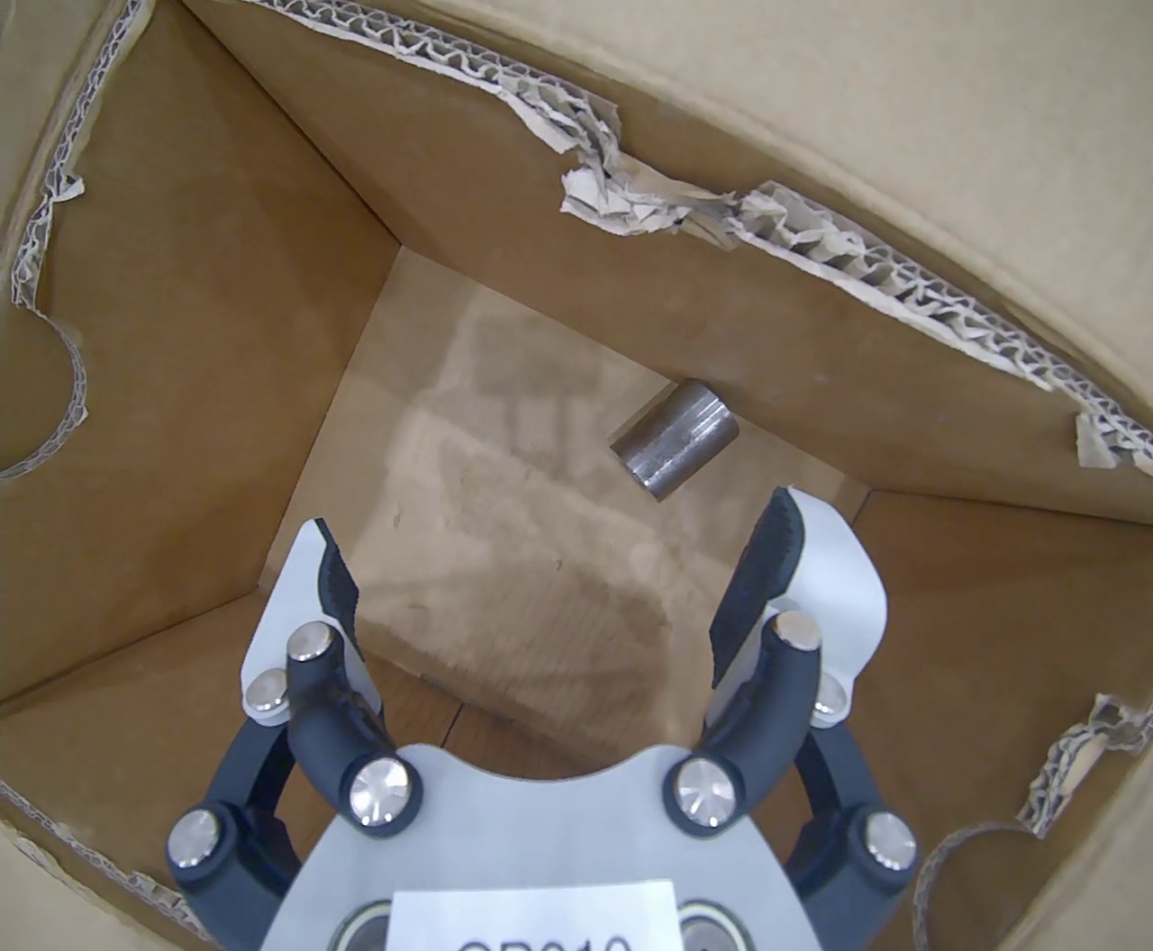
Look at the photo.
How far does the open cardboard box lie from the point of view of this shot? No need to be exact. Answer: about 16 cm
width of the short grey metal cylinder? No need to be exact. Answer: about 6 cm
How far back from the lens is the short grey metal cylinder? No need to be exact. Answer: about 20 cm
